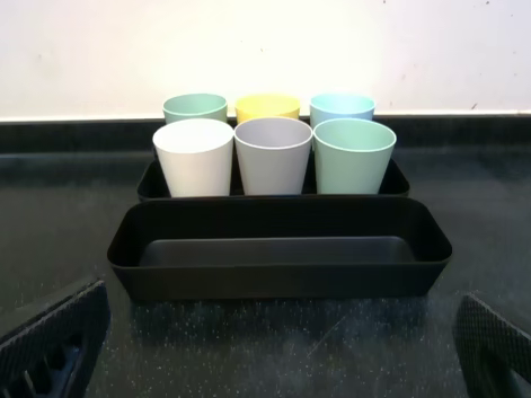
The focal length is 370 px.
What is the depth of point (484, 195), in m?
0.45
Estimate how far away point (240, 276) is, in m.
0.29
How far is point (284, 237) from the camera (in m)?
0.38
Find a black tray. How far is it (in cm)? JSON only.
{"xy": [313, 246], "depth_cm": 37.1}
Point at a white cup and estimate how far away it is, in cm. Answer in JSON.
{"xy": [194, 140], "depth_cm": 40.1}
